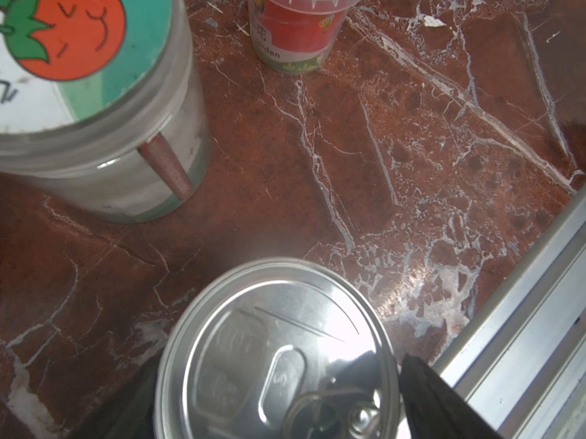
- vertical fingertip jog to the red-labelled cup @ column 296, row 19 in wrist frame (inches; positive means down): -4.0
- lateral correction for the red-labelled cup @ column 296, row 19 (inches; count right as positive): 0.3
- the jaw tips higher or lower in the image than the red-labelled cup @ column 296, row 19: lower
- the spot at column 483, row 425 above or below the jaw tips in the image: below
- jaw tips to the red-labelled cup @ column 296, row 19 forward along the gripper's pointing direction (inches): 4.0
